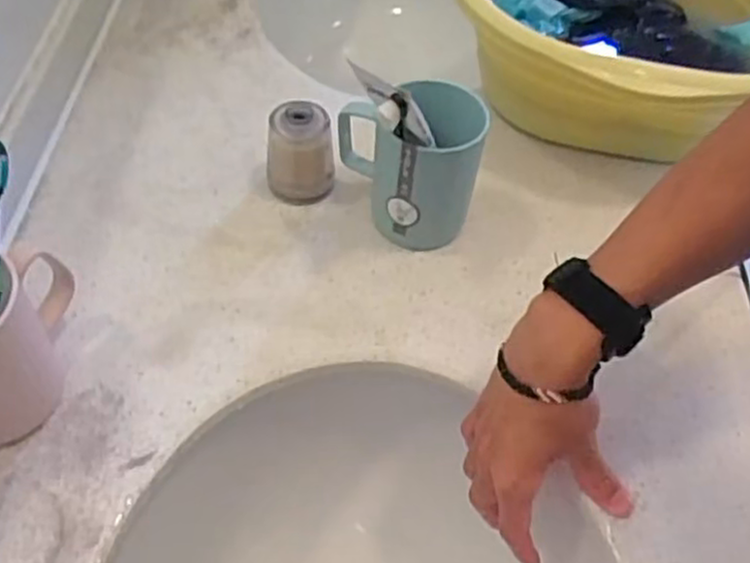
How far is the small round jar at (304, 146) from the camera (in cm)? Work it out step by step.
Opposite edges: (300, 100), (300, 205)
Physical span ≈ 8.5 cm
Span in the image = 205 - 100 = 105 px
Focal length ≈ 750 px
Depth = focal length · physical span / span in the image = 750 · 8.5 / 105 = 60.7 cm
